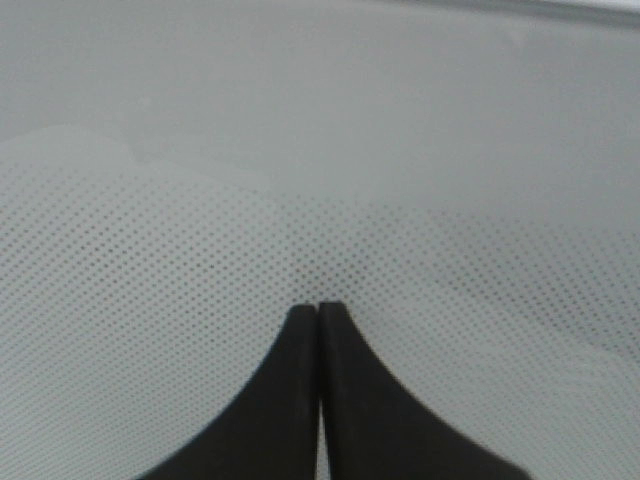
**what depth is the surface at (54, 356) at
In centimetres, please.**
Approx. 16.5 cm.

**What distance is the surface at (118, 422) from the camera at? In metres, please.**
Approx. 0.169 m.

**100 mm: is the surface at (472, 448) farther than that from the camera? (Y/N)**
N.

